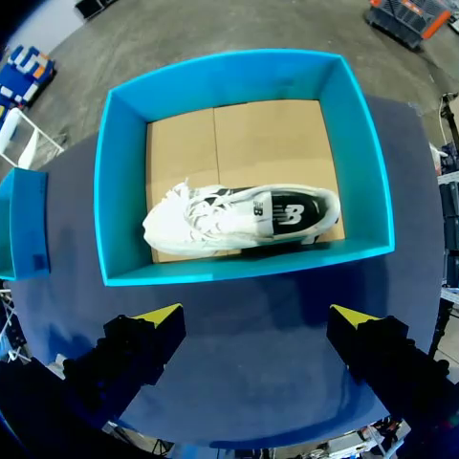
The shoe is roughly 7.3 cm across.
The box at x=253, y=143 sits 33.4 cm from the camera.
The distance from the camera to the shoe is 25.2 cm.
